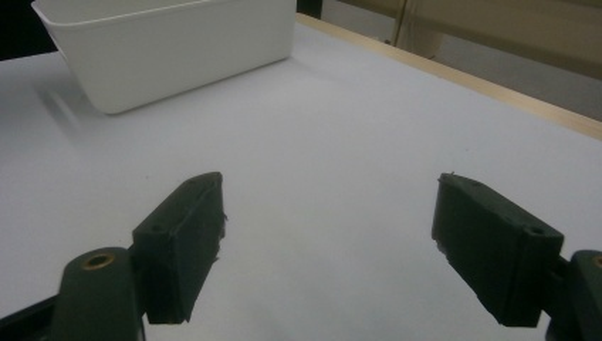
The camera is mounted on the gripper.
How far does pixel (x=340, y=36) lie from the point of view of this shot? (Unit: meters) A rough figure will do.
0.58 m
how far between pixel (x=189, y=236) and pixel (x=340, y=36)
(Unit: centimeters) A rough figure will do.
58 cm
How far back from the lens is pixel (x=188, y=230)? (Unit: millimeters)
70 mm
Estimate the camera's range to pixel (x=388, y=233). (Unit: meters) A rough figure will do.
0.23 m
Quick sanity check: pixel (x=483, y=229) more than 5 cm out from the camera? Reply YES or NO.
YES
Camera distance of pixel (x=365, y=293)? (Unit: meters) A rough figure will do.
0.19 m
